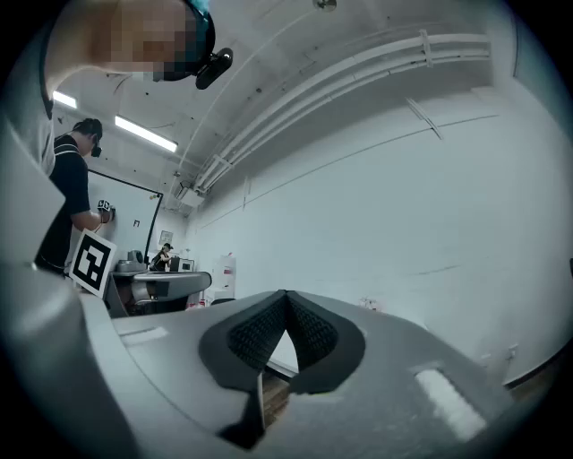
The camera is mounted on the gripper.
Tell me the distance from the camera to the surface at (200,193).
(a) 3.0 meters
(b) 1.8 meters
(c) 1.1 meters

(a)

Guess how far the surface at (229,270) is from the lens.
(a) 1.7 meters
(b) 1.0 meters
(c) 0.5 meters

(a)

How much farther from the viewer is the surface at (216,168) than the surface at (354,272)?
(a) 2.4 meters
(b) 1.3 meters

(b)

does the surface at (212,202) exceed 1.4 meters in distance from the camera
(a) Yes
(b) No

(a)

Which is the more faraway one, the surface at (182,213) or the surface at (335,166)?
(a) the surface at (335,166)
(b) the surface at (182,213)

(b)

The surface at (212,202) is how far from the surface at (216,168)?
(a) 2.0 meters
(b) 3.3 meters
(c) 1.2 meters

(c)

